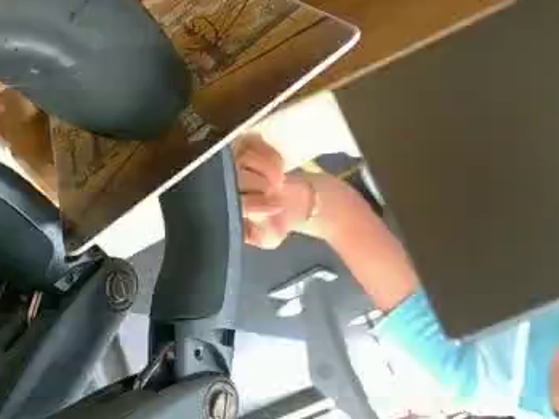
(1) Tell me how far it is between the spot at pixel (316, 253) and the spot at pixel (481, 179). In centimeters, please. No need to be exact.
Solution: approximately 320 centimeters
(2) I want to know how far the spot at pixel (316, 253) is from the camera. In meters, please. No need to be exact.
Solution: approximately 3.51 meters
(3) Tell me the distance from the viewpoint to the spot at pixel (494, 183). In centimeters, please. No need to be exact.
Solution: approximately 32 centimeters
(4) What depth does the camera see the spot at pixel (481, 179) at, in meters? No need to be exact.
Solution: approximately 0.32 meters
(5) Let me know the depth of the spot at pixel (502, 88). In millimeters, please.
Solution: approximately 344 millimeters
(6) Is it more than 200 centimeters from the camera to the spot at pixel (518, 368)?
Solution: no
